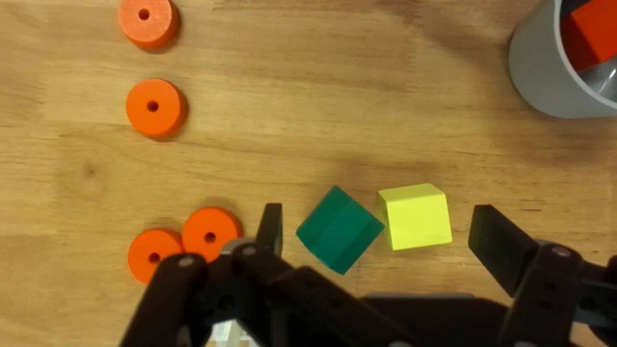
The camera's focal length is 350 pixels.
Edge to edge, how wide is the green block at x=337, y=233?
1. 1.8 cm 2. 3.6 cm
2
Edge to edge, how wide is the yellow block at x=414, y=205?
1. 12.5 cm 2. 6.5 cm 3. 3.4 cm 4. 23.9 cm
3
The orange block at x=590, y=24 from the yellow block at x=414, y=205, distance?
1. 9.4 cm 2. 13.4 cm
2
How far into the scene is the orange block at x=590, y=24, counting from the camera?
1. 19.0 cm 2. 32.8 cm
1
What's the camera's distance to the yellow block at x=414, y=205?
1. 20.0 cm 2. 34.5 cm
1
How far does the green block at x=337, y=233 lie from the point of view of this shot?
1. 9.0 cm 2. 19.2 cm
2
